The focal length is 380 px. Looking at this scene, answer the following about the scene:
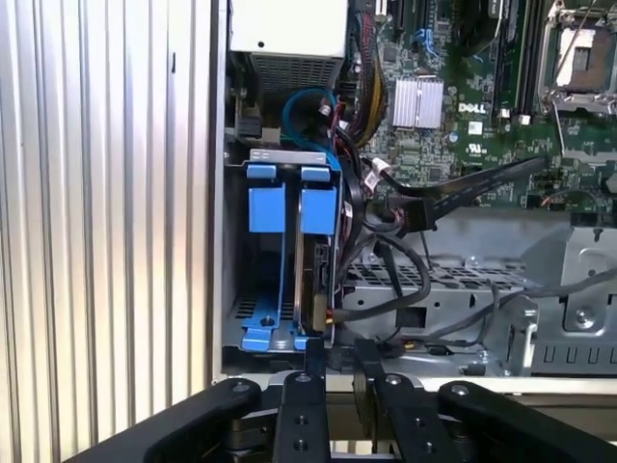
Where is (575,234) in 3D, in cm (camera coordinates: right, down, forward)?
(20.8, -0.1, 29.4)

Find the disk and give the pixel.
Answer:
(315,280)

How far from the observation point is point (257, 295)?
1.099 feet

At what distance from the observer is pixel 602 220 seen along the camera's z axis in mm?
380

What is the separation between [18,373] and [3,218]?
0.158m

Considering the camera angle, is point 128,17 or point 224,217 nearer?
point 224,217

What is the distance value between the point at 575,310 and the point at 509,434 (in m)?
0.266

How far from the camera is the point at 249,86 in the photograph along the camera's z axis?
237 millimetres

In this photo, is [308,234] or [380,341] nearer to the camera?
[308,234]

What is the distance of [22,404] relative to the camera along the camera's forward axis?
1.276 ft

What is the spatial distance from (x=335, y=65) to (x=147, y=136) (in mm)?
224

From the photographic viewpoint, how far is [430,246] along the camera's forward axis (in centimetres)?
38.5

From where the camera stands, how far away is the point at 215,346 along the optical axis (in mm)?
221

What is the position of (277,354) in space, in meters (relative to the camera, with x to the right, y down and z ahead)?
(-0.020, 0.074, 0.237)

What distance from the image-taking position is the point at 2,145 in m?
0.355

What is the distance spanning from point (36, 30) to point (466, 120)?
0.405 m

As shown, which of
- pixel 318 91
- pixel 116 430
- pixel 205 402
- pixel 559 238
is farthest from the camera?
pixel 116 430

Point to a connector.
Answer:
(410, 211)

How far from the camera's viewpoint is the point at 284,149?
0.904ft
